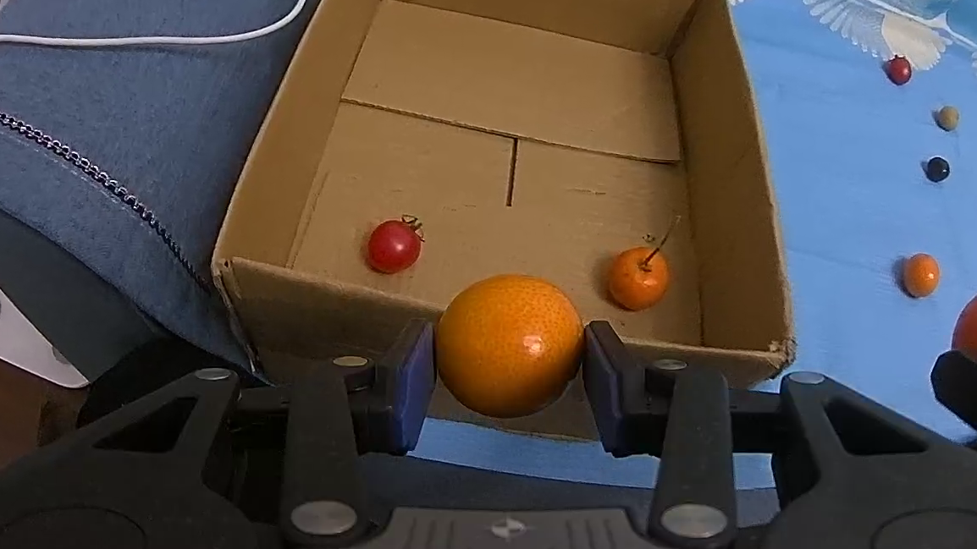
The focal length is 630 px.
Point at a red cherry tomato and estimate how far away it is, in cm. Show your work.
Pixel: (393, 246)
Opposite edges: (366, 247), (421, 247)
Apparent span = 421 − 366 = 55 px
Real span ≈ 3.3 cm
Depth = focal length × real span ÷ apparent span = 630 × 3.3 ÷ 55 = 37.8 cm
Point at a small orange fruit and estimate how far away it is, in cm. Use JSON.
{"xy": [922, 274], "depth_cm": 45.3}
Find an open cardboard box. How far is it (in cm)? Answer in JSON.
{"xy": [751, 160], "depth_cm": 36.5}
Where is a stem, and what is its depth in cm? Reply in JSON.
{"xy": [653, 254], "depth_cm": 37.0}
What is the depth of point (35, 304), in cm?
29.2
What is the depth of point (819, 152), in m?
0.554
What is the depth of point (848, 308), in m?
0.448
